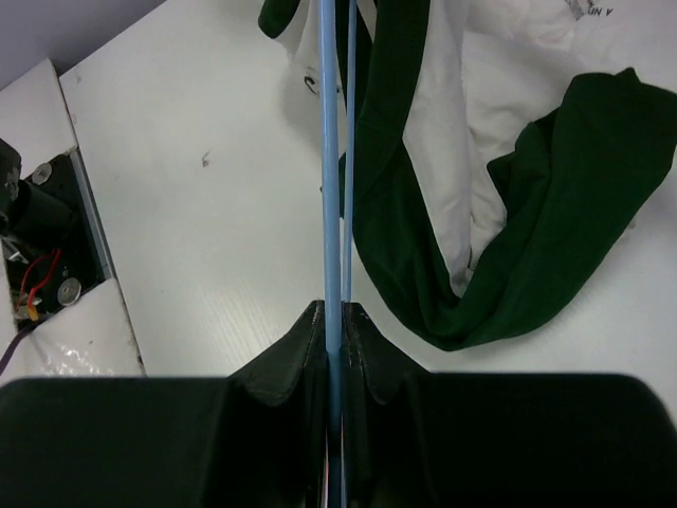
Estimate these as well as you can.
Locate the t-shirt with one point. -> (x=571, y=212)
